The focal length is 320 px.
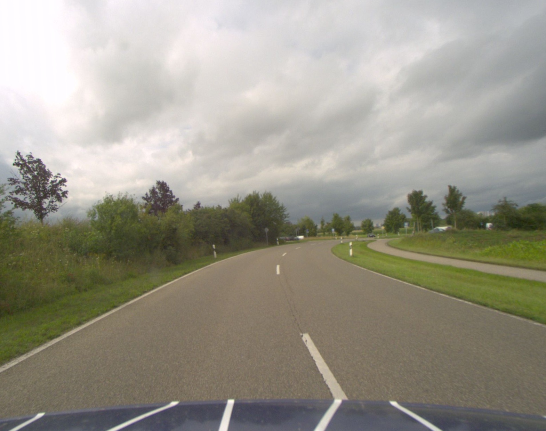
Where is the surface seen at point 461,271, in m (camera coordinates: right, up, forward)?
(7.56, -2.37, 14.02)

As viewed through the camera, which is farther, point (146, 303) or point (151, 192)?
point (151, 192)

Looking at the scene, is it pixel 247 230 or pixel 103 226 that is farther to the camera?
pixel 247 230

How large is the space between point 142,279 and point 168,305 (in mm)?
5924

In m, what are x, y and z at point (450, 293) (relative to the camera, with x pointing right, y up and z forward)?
(4.64, -2.14, 9.04)

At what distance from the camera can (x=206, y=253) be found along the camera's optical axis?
26.2 metres

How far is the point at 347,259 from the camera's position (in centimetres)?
2080

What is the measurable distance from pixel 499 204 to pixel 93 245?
60805 mm

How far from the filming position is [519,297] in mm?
8888

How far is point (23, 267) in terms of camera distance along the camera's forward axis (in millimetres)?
8992

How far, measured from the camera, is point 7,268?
26.9 ft

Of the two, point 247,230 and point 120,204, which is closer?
point 120,204

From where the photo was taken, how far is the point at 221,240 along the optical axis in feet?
103

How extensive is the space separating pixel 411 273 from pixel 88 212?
14946 millimetres

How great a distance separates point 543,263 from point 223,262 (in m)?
15.3

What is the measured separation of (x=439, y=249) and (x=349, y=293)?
21.5m

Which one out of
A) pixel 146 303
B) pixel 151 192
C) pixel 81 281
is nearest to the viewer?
pixel 146 303

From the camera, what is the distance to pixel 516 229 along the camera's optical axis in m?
53.2

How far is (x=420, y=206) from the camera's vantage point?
49.6 meters

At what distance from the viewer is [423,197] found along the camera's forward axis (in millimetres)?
50310

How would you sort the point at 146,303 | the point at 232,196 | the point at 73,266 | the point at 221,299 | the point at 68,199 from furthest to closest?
the point at 232,196 → the point at 68,199 → the point at 73,266 → the point at 221,299 → the point at 146,303

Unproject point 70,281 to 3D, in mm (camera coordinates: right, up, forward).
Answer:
(-6438, -2059, 9091)

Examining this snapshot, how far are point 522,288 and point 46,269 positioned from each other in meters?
14.8
